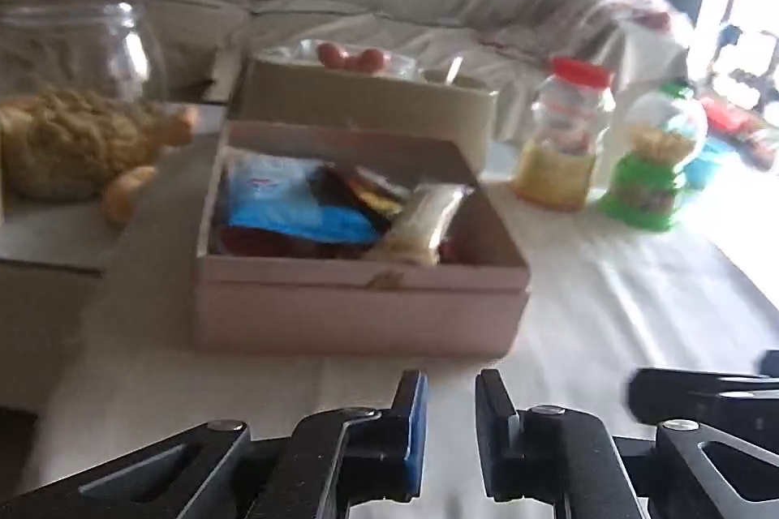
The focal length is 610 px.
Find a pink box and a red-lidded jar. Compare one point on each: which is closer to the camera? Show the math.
Pink box: pixel (254, 303), depth ≈ 32.5 cm
Red-lidded jar: pixel (574, 105), depth ≈ 57.8 cm
Depths: 32.5 < 57.8
Answer: pink box
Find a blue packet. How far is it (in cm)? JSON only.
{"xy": [272, 194], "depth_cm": 37.7}
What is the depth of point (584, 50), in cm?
172.5
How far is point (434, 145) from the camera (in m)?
0.510
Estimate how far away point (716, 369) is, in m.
0.419
